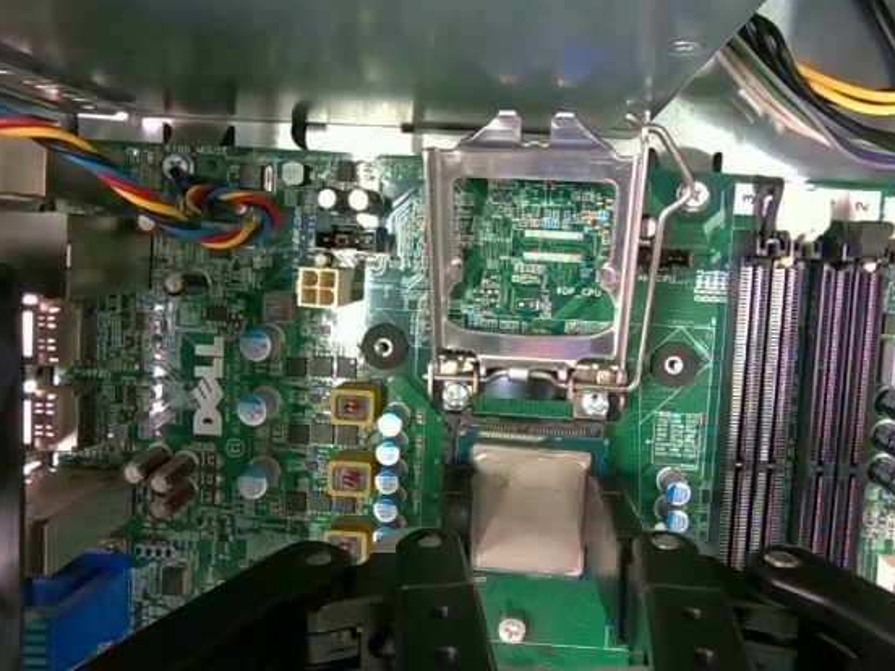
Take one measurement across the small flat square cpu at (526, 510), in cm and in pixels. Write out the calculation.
Real size ≈ 3.1 cm
Endpoints: (523, 573), (531, 448)
Size in pixels = sqrt((531 - 523)^2 + (573 - 448)^2) = 125 px
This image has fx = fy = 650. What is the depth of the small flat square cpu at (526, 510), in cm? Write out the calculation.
Distance from the camera = focal length * real size / size in pixels = 650 * 3.1 / 125 = 16.1 cm
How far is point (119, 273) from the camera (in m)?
0.15
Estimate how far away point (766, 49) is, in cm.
14.1
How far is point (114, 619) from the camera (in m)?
0.17
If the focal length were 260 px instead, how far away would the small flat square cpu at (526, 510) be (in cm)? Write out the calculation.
Distance from the camera = focal length * real size / size in pixels = 260 * 3.1 / 125 = 6.4 cm
